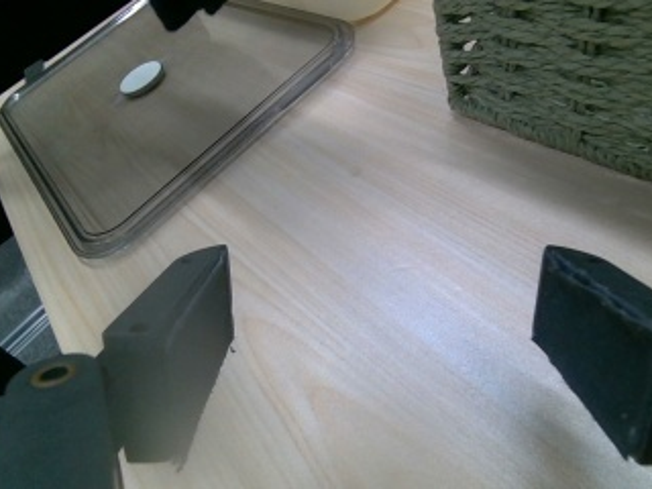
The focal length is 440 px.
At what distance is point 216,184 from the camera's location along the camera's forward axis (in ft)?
0.767

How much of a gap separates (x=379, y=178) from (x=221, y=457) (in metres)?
0.125

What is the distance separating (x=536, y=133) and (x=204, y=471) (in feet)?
0.566

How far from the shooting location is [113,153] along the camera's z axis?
0.950ft

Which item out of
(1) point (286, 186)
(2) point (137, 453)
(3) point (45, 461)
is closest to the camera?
(3) point (45, 461)

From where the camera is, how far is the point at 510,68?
0.521 feet

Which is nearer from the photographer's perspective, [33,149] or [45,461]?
[45,461]

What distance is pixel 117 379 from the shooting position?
6.8 centimetres

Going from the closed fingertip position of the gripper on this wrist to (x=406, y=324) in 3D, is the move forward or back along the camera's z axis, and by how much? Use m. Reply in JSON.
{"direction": "forward", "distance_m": 0.039}

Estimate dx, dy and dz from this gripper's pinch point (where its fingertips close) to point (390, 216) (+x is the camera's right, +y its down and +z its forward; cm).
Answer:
(1.3, -1.7, 6.8)

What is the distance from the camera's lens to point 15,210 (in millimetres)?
293

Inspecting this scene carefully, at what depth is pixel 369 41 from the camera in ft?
0.853

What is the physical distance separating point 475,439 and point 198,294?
0.298 ft

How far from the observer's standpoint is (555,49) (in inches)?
5.52

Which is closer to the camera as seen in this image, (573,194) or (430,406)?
(430,406)

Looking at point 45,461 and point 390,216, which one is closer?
point 45,461

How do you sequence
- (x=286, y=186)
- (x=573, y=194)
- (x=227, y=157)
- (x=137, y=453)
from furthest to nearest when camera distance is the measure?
(x=227, y=157), (x=286, y=186), (x=573, y=194), (x=137, y=453)

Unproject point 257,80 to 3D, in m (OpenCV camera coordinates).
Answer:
(-0.042, -0.103, 0.278)

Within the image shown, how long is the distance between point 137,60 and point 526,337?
36.3cm

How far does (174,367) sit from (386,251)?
4.45 inches

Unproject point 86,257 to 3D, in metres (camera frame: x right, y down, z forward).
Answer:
(-0.122, 0.007, 0.231)

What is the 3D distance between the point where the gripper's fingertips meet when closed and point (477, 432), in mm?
58

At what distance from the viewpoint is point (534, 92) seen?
15.8 cm

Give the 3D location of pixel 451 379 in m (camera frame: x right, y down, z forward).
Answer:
(0.039, 0.042, 0.135)

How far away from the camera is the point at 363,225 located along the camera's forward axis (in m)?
0.183

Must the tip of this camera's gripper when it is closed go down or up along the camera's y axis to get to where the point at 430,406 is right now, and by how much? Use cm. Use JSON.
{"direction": "down", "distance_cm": 4.3}

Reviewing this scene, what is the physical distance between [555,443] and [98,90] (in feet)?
1.260
